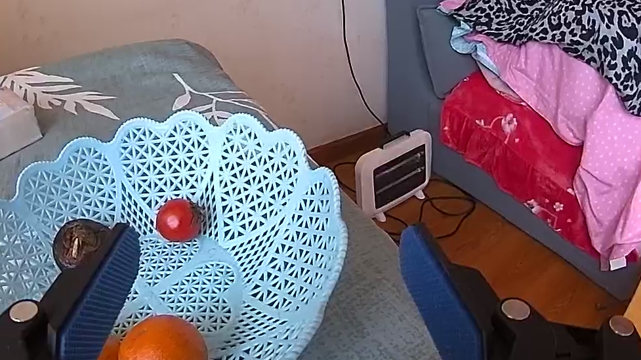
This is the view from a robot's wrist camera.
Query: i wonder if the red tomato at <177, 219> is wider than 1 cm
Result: yes
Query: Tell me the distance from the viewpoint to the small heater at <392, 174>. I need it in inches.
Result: about 49.7 in
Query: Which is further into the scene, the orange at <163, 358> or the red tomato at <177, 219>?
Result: the red tomato
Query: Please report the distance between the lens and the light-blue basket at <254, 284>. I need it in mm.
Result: about 199 mm
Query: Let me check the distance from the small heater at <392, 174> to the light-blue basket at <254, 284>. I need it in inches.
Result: about 45.1 in
